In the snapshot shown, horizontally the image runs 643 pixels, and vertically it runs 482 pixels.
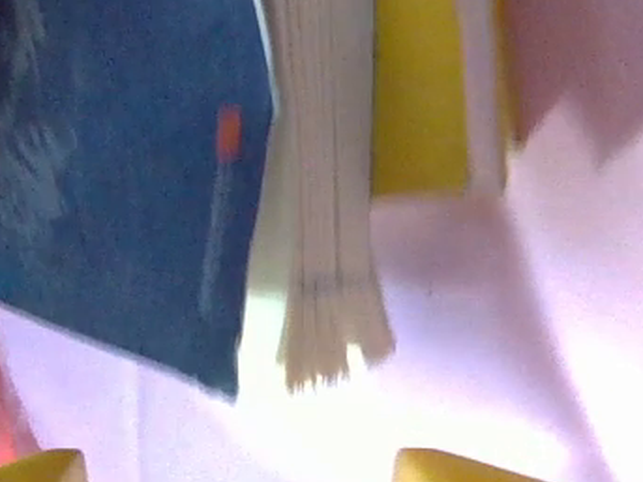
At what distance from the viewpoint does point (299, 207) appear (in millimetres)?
105

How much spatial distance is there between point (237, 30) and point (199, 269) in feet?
0.121

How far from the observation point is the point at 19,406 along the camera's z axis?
25.3 centimetres

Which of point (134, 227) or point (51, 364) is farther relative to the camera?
point (51, 364)

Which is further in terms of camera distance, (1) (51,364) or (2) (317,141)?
(1) (51,364)

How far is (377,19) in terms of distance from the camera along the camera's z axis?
0.364 ft

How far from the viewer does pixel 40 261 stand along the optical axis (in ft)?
0.509

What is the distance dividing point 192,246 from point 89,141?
0.037 meters

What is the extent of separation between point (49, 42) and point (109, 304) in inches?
2.20

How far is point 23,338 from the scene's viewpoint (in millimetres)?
244

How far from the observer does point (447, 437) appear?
0.145m

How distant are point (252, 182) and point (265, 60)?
0.057 feet

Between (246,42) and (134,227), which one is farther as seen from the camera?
(134,227)

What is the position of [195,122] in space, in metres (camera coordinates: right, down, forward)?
(-0.020, -0.018, 0.112)

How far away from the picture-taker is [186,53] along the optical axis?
0.112 meters

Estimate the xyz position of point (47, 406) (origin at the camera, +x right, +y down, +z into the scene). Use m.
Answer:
(-0.093, 0.056, 0.241)

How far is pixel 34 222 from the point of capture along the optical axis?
6.10 inches

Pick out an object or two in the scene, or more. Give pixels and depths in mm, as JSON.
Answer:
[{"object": "dark blue book", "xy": [104, 115], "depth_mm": 131}]
